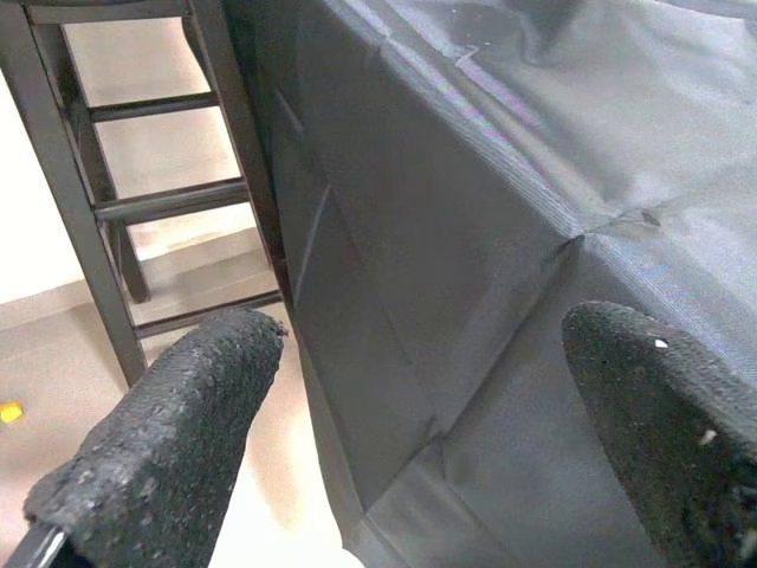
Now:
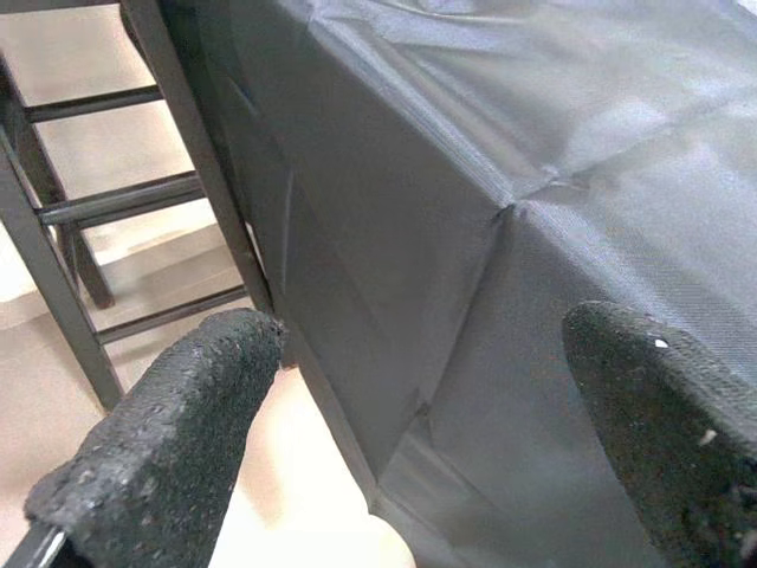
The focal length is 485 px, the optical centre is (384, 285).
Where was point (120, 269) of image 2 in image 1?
[158, 265]
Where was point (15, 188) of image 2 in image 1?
[76, 183]
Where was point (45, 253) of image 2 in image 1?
[96, 247]
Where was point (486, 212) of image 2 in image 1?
[549, 241]
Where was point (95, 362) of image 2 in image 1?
[130, 355]
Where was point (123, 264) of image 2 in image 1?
[161, 261]
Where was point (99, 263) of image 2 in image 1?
[140, 258]
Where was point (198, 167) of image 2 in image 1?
[245, 174]
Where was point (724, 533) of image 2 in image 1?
on the gripper
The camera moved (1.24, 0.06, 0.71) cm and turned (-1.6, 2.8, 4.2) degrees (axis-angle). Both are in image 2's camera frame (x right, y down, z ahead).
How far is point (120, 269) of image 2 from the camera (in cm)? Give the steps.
Same point in image 1: (158, 265)
Lens distortion: small
Without the rotation = (158, 265) rotated by (1.6, -2.8, -4.2) degrees = (127, 269)
Shift in x = 127 - 120 = 7 px, too small to triangulate
Estimated depth: about 93.3 cm
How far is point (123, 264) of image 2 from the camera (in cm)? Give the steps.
Same point in image 1: (161, 261)
Lens distortion: small
Without the rotation = (161, 261) rotated by (1.6, -2.8, -4.2) degrees = (130, 264)
Shift in x = 130 - 123 = 7 px, too small to triangulate
Estimated depth: about 93.8 cm
